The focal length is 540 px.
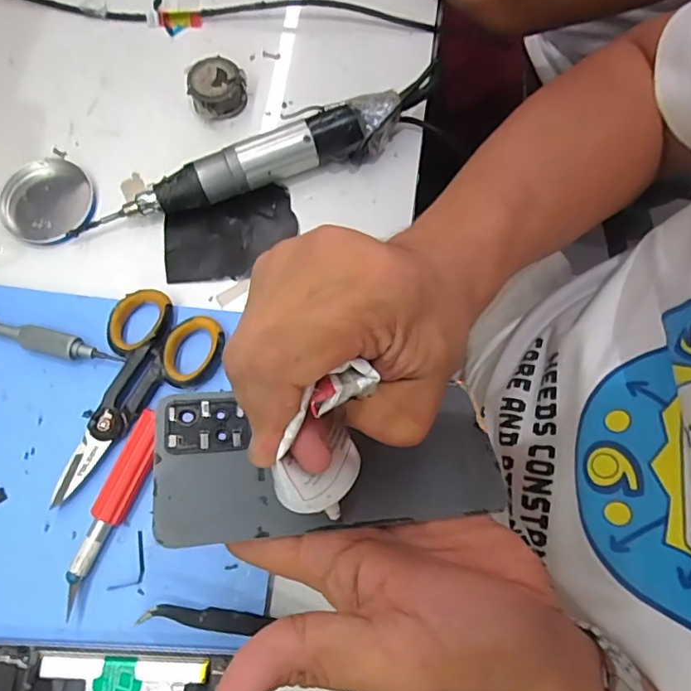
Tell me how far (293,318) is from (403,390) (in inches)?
2.00

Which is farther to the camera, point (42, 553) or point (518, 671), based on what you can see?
point (42, 553)

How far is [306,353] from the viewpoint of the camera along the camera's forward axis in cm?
16.8

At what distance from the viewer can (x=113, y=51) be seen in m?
0.430

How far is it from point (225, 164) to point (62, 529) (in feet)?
0.824

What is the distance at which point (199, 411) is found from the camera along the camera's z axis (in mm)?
255

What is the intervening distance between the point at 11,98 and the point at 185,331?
24.7cm

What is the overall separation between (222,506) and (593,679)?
0.538 ft

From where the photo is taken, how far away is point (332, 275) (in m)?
0.183

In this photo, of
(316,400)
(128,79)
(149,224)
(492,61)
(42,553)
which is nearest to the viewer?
(316,400)

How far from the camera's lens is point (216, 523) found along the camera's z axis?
22.5cm

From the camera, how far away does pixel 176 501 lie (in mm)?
227

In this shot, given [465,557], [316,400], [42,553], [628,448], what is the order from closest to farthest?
[316,400] → [465,557] → [628,448] → [42,553]

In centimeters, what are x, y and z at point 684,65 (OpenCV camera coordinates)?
(18.2, -15.0, 29.6)

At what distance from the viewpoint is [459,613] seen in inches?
7.27

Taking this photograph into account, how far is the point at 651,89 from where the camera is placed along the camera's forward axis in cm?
31.4

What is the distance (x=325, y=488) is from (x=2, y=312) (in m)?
0.275

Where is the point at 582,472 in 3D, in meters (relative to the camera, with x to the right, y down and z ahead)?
(0.128, 0.069, 0.296)

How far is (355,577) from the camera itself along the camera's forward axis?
0.680 ft

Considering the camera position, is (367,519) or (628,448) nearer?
(367,519)

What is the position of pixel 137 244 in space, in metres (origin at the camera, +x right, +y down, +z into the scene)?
(-0.148, -0.071, 0.380)

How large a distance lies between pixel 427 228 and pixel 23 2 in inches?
16.51
